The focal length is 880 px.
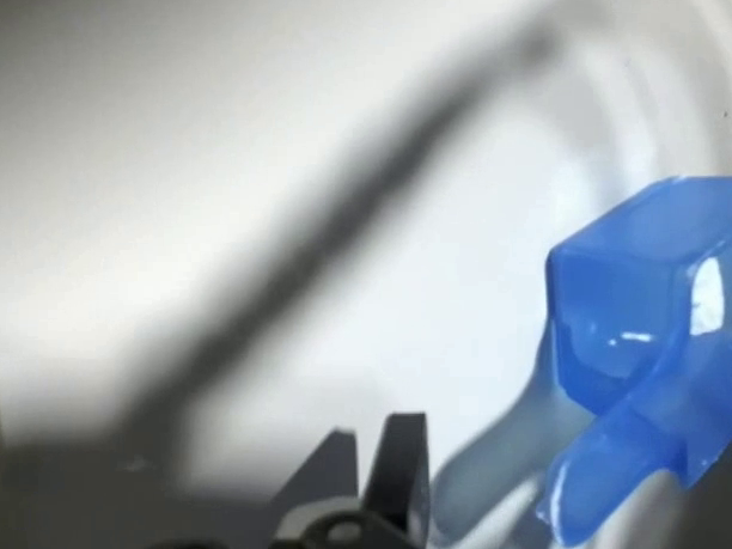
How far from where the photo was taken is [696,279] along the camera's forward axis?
186mm

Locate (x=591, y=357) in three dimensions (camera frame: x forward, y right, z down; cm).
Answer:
(20.9, 5.5, 2.0)

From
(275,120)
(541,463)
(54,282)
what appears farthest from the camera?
(541,463)

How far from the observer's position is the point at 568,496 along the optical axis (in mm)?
161

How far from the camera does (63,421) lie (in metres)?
0.131

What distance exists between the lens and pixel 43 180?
0.125 m

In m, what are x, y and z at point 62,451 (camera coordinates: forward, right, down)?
(0.132, -0.042, 0.025)

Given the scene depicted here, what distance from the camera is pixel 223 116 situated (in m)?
0.143

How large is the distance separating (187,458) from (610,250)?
107 mm

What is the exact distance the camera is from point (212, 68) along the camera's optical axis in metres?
0.140

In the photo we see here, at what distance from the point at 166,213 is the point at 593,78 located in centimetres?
12.0

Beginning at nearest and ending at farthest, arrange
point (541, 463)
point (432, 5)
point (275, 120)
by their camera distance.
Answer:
point (275, 120), point (432, 5), point (541, 463)

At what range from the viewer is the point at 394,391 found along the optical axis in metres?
0.181

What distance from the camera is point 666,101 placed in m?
0.241

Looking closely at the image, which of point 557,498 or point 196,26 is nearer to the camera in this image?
point 196,26

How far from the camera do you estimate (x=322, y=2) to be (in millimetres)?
154

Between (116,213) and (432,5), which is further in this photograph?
(432,5)

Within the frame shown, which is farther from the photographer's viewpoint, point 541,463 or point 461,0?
point 541,463

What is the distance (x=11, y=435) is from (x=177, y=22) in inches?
2.46

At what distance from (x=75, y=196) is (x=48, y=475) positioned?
0.129 feet

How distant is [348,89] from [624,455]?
0.091 metres

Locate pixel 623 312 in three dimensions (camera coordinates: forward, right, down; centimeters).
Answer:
(19.7, 6.0, 0.9)
